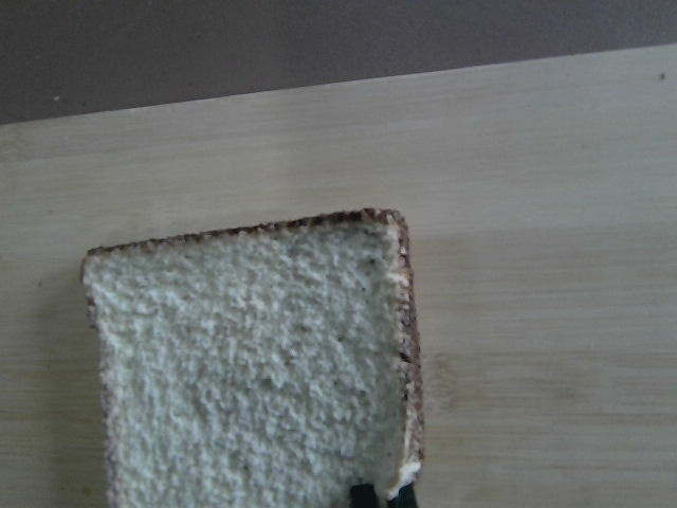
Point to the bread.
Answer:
[255,361]

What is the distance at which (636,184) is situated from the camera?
15.2cm

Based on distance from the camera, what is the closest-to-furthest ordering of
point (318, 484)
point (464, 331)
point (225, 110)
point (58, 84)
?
point (318, 484) → point (464, 331) → point (225, 110) → point (58, 84)

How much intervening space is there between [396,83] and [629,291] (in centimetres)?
10.1

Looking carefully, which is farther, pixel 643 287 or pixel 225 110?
pixel 225 110

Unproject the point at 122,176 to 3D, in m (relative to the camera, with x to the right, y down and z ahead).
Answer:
(-0.082, -0.029, 0.184)

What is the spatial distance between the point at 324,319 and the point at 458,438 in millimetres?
62

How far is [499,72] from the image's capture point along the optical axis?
0.163 metres

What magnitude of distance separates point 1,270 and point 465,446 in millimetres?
184

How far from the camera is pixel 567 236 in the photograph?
155 millimetres

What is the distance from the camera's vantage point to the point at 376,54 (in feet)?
0.592

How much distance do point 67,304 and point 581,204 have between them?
0.607 feet

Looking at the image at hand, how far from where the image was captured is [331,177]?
0.557ft

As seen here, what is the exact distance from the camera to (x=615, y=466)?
148 mm

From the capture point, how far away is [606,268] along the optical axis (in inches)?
5.99

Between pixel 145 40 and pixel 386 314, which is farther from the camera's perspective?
pixel 145 40

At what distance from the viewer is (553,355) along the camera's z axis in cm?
15.3

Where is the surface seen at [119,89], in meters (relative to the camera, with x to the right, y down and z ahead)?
(-0.090, -0.066, 0.199)
